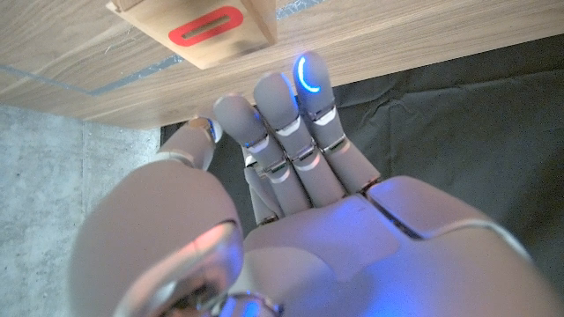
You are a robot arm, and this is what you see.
Taking depth into account, point x=422, y=121 and point x=211, y=63 are 17 inches apart.
In this photo, of point x=422, y=121 and point x=211, y=63, the more distant one is point x=422, y=121.
Ranking point x=479, y=118 and point x=177, y=13 by depth, the farther comes out as point x=479, y=118.
